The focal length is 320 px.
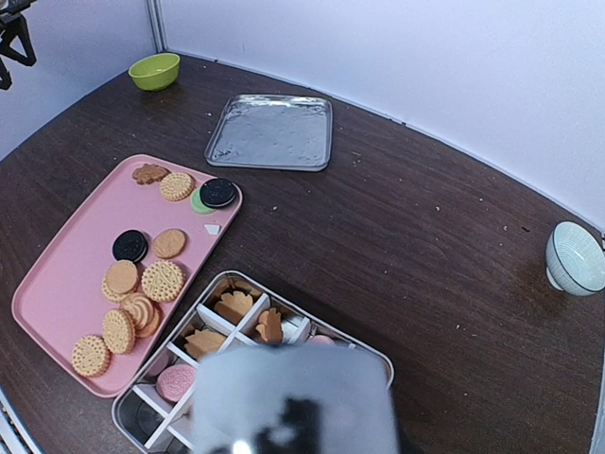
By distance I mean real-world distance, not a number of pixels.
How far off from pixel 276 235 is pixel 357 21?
1.303ft

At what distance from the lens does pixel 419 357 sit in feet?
0.98

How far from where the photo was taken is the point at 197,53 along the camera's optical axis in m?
0.72

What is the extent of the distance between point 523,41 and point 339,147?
343mm

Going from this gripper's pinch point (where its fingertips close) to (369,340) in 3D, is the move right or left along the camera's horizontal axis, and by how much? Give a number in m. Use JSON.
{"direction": "right", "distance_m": 0.062}

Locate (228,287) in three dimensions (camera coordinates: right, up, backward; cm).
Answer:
(-7.8, -6.1, -30.7)

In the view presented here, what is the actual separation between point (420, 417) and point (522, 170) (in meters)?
0.46

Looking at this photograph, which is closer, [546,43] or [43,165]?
[546,43]

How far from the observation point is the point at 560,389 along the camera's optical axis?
0.27 m

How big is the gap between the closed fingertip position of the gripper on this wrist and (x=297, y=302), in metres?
0.24

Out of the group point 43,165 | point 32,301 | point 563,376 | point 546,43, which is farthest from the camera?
point 43,165

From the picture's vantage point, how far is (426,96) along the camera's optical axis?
0.51 meters

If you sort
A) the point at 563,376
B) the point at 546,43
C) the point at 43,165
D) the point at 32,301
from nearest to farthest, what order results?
the point at 563,376, the point at 32,301, the point at 546,43, the point at 43,165

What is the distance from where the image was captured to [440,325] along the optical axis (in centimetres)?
32.1

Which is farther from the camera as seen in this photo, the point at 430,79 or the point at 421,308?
the point at 430,79

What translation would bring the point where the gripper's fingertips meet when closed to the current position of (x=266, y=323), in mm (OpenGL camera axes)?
(-38, -33, -183)

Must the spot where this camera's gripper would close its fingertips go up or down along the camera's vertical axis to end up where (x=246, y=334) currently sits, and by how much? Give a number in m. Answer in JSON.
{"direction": "down", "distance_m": 0.042}

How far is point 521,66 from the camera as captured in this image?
1.233 feet

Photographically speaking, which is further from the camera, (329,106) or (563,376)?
(329,106)

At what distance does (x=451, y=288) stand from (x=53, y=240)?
1.705ft

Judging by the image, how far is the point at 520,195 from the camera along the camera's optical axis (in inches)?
17.97

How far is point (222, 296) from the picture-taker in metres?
0.31

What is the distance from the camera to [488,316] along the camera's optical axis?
328 mm

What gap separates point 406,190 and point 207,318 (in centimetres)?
31.7

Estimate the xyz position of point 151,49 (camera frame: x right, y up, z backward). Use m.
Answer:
(-0.438, 0.494, -0.738)

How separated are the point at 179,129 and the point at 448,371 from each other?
20.92 inches

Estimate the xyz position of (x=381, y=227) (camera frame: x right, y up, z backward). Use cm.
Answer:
(9.4, -0.3, -40.0)
